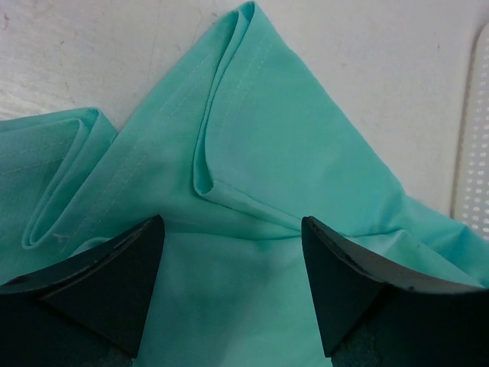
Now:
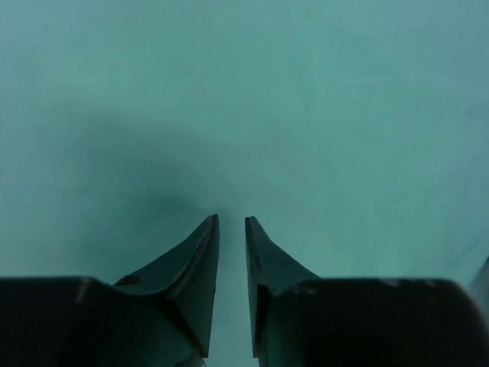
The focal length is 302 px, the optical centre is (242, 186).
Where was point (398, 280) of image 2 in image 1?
on the gripper
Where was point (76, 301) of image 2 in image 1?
on the gripper
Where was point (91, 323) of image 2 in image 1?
on the gripper
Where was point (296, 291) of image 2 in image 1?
on the gripper
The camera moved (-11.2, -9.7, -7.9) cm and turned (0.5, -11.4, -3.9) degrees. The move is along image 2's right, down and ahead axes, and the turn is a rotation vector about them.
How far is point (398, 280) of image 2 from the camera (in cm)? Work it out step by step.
Match in image 1: it moves with the camera, so can't triangulate
Depth: about 3.3 cm
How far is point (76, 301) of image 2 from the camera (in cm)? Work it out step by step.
Match in image 1: it moves with the camera, so can't triangulate
Depth: about 3.1 cm
